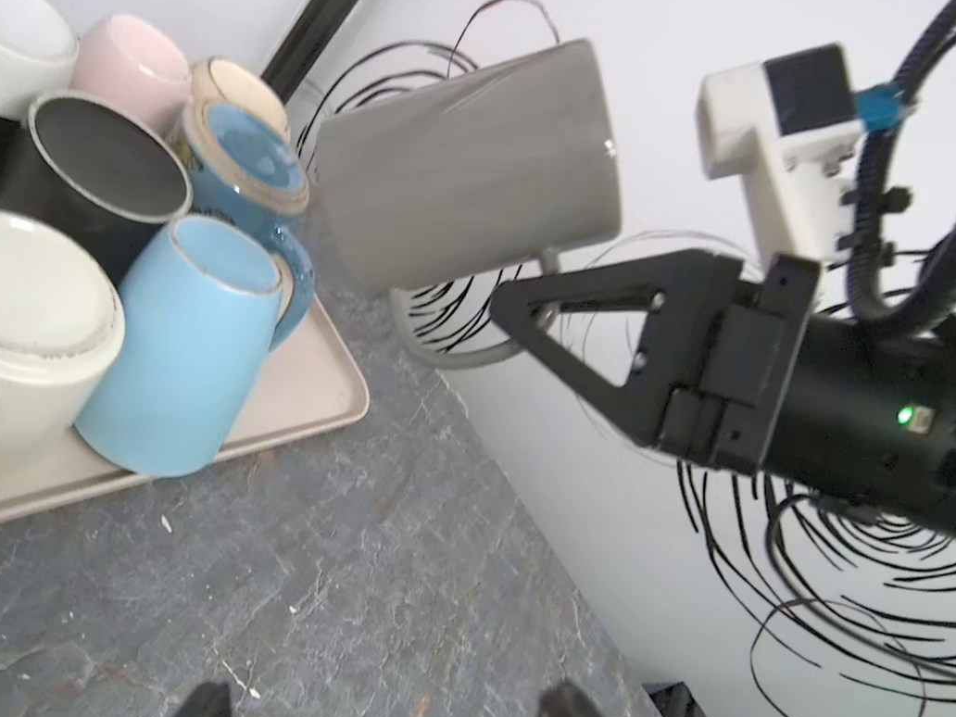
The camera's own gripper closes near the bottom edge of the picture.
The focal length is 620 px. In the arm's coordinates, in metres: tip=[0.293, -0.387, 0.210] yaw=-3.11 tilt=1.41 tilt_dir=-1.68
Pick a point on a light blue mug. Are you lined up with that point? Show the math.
Light blue mug: pixel (249, 187)
Where the gripper would land, going straight down: below the picture
Offset right in the picture ≈ -0.022 m
Offset up in the picture ≈ 0.276 m
Picture right, in the arm's axes = (cos(yaw), sin(yaw)) = (cos(-3.11), sin(-3.11)) = (-1.000, -0.032)
Picture up, in the arm's axes = (-sin(yaw), cos(yaw)) = (0.032, -1.000)
Move = offset right × picture right + offset up × picture up = -0.022 × (-1.000, -0.032) + 0.276 × (0.032, -1.000) = (0.031, -0.275) m
Goal = tip + move = (0.293, -0.387) + (0.031, -0.275) = (0.324, -0.662) m
Length of the move = √(0.031² + (-0.275)²) = 0.277 m
Lined up (within 0.02 m)? 0.277 ≥ 0.02, so no
